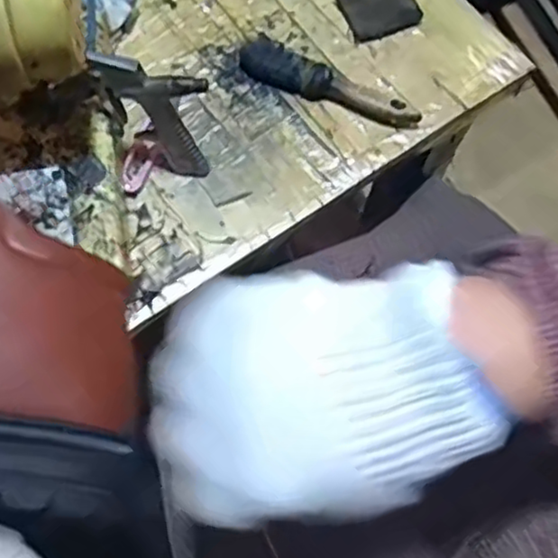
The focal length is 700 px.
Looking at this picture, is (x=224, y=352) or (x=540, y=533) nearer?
(x=224, y=352)

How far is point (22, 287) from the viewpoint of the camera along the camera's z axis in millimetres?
305

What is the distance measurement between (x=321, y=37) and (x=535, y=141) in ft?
2.498

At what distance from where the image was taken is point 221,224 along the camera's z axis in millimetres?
514

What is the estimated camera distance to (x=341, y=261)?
537 mm

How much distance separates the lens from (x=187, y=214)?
518 millimetres

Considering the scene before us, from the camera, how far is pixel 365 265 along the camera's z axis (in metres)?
0.524

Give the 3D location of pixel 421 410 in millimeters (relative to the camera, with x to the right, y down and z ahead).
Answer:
(47, 43, 239)

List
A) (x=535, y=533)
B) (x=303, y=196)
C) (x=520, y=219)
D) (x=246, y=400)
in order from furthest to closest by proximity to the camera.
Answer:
(x=520, y=219)
(x=303, y=196)
(x=535, y=533)
(x=246, y=400)

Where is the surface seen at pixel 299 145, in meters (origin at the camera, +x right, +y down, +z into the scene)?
(0.016, -0.104, 0.544)

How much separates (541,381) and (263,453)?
98 millimetres

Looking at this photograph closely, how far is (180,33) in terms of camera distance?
1.890ft

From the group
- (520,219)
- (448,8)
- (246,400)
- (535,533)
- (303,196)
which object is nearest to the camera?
(246,400)

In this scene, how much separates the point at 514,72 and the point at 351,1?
14.5cm

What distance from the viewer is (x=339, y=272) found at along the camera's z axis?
530mm

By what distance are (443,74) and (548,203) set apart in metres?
0.608

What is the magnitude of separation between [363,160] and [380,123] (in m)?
0.035

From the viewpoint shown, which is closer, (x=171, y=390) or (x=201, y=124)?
(x=171, y=390)

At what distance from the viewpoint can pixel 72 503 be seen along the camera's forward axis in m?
0.284

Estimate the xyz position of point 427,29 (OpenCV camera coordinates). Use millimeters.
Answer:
(123, -208, 587)

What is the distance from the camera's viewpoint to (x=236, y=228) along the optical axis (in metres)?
0.514

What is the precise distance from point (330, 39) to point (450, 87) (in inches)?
4.13

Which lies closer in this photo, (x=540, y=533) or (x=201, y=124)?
(x=540, y=533)
